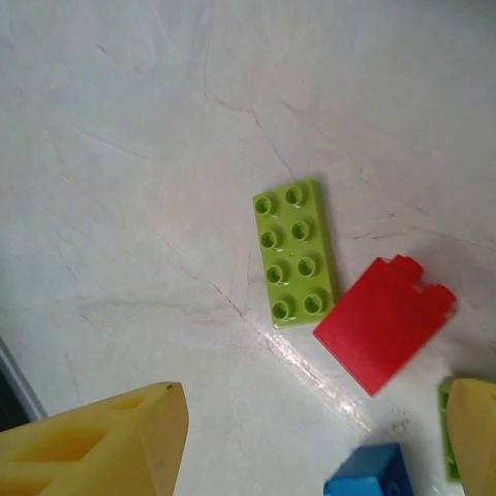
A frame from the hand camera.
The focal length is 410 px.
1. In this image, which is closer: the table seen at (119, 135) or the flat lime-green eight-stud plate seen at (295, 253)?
the flat lime-green eight-stud plate
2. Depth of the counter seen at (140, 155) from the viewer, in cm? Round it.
about 24 centimeters
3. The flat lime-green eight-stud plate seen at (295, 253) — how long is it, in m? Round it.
about 0.06 meters
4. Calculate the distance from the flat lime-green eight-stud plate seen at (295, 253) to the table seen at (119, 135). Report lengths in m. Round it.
about 0.15 meters
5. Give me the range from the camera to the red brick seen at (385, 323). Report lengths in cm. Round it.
about 14 centimeters
